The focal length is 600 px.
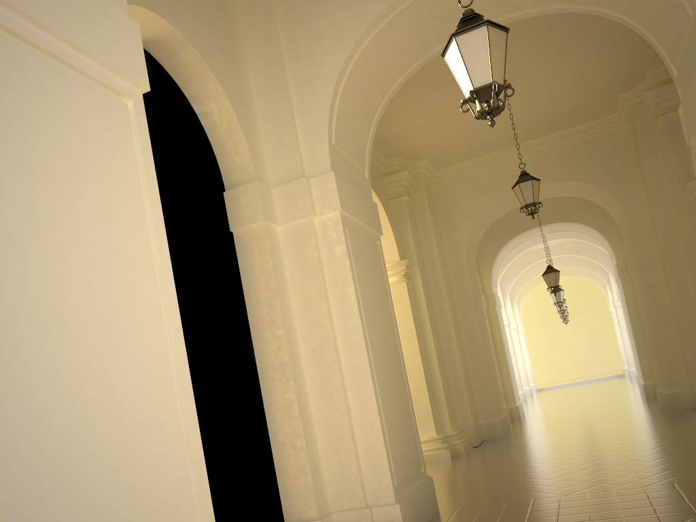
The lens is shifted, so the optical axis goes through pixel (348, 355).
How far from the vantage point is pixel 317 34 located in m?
6.48

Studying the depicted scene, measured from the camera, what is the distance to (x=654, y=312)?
12896mm

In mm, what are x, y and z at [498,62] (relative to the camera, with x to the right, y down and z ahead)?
(1064, -2077, 4208)

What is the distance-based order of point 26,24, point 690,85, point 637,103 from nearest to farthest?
point 26,24
point 690,85
point 637,103

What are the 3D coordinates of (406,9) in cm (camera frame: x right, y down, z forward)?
(62, -370, 637)

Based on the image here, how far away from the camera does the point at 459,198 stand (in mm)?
14418

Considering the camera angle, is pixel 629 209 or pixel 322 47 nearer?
pixel 322 47

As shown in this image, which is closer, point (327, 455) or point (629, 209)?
point (327, 455)

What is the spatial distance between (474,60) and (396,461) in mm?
3963

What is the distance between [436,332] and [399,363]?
20.3 feet

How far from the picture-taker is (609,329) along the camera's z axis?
37.7m

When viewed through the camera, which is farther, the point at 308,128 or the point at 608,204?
the point at 608,204

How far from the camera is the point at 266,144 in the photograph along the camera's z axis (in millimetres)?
6593

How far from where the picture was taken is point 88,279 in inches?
110

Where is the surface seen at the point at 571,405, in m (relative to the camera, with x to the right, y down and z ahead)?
(7.42, 1.64, 19.73)

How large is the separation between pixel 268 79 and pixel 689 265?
9.14 meters

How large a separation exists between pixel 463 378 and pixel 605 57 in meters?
6.74

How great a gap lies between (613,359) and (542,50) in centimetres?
3138

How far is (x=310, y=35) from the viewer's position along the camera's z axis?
6505mm

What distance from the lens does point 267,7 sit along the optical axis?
659 centimetres

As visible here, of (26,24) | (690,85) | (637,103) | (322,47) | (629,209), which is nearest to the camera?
(26,24)

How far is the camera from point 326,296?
20.9ft

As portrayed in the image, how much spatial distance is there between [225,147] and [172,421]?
4097 mm
